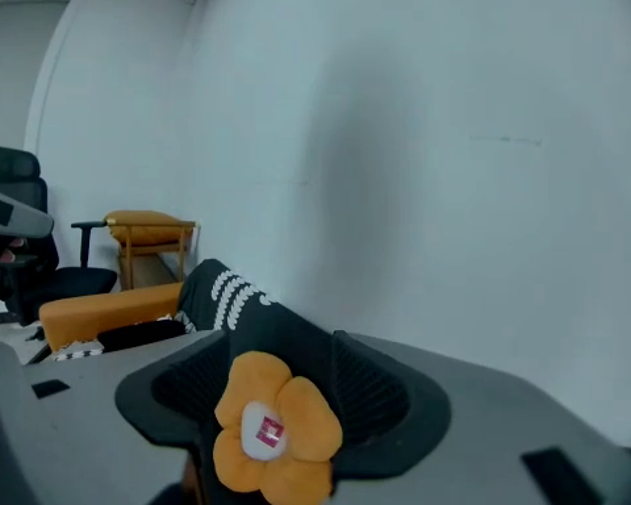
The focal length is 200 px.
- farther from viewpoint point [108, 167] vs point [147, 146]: point [147, 146]
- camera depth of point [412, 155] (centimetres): 27.1
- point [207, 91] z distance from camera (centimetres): 68.1
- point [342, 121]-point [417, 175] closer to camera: point [417, 175]
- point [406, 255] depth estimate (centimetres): 29.8
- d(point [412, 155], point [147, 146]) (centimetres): 151.6
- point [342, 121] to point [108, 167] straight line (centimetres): 144.0
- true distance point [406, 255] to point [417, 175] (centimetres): 11.9
